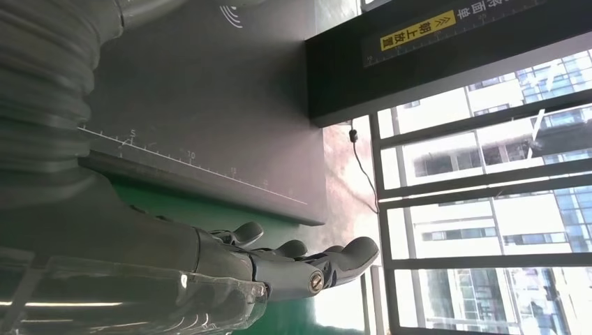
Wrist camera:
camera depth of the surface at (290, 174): 14.5 inches.
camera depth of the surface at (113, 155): 7.5 inches.
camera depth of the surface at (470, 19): 13.5 inches.
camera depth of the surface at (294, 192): 14.5 inches.
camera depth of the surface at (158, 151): 8.6 inches.
